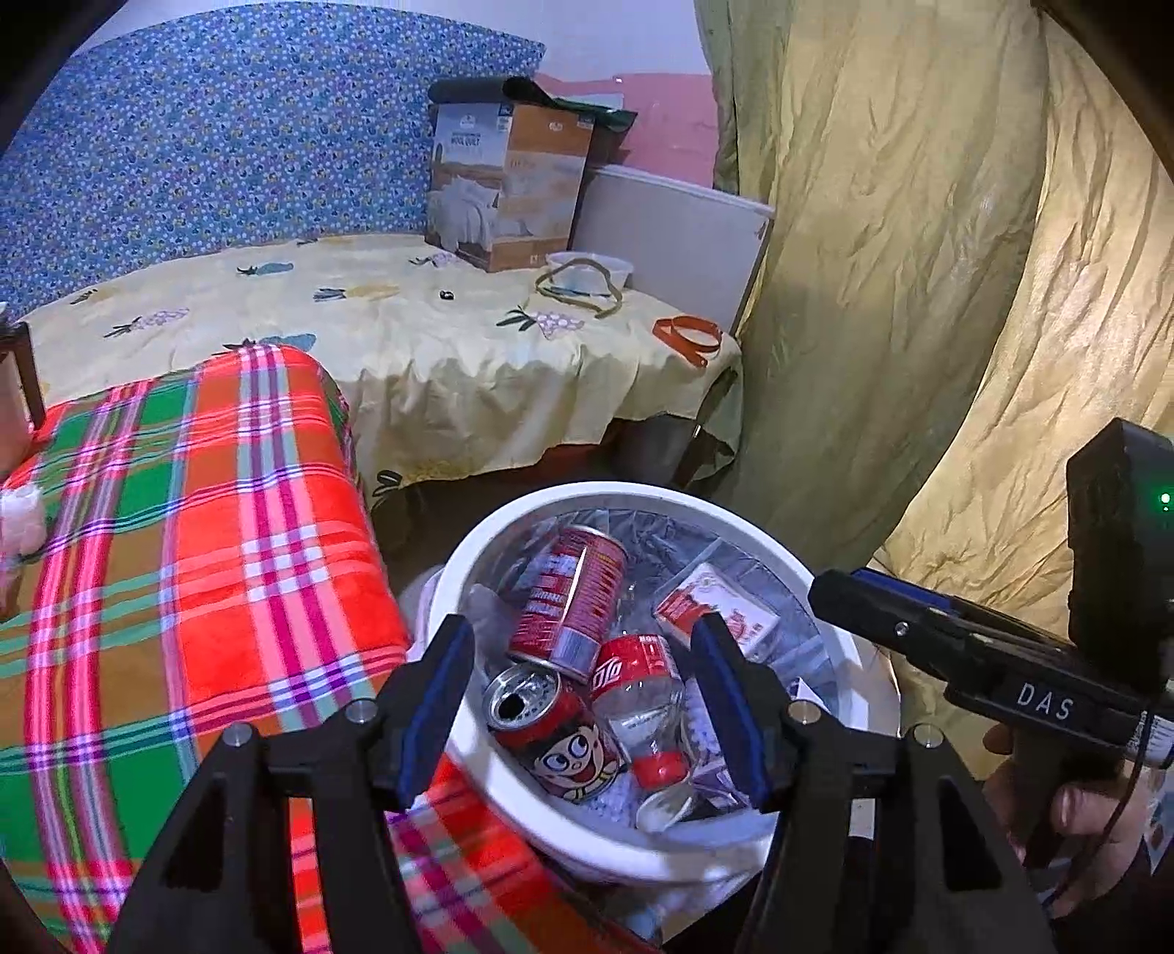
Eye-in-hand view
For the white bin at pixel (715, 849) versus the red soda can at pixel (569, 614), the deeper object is the red soda can.
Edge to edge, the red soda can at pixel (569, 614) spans 5.2cm.
